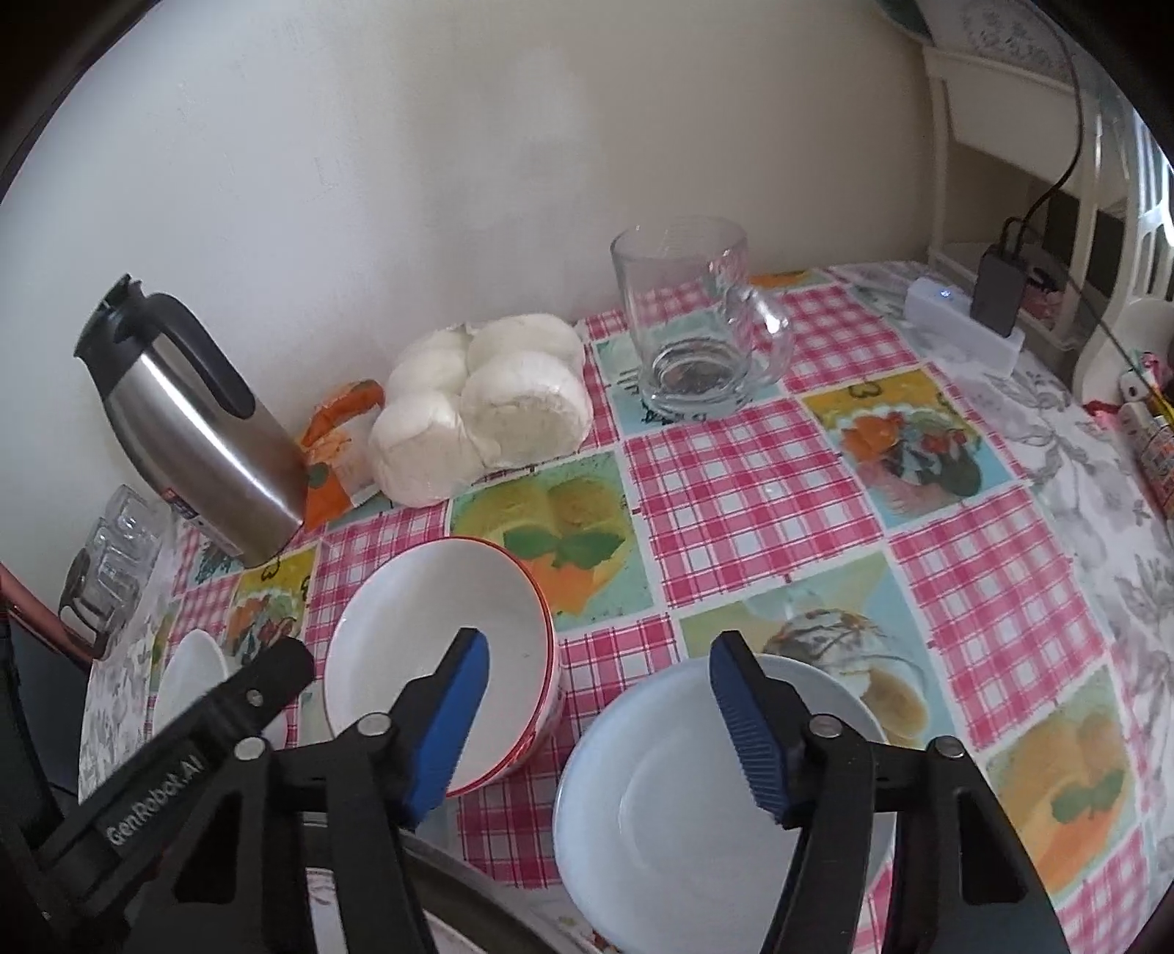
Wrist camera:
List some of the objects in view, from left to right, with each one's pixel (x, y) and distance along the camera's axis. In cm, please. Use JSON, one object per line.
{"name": "orange plastic bag", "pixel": [333, 442], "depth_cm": 31.6}
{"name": "white bowl with red rim", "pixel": [395, 630], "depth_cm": 20.4}
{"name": "white bread bun", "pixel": [421, 452], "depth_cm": 26.1}
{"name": "white bread bun", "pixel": [518, 408], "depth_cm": 25.3}
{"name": "white bread bun", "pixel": [549, 334], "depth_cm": 27.9}
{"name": "white plate", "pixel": [662, 843], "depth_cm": 13.6}
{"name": "clear glass mug", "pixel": [706, 341], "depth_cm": 24.9}

